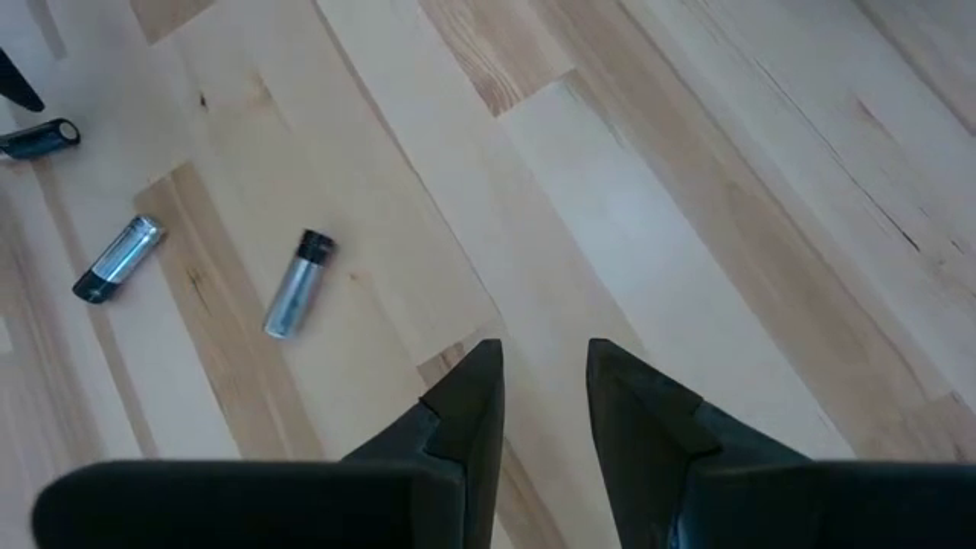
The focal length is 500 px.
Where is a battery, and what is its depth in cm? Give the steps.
Position in the image: (144, 231)
Opposite edges: (84, 299), (155, 220)
Apparent size = sqrt((155 - 84)^2 + (299 - 220)^2) = 106 px
Physical size: about 5.2 cm
Depth = focal length * physical size / apparent size = 500 * 5.2 / 106 = 24.5 cm
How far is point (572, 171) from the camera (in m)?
0.22
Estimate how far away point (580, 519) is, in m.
0.20
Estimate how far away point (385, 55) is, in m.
0.24
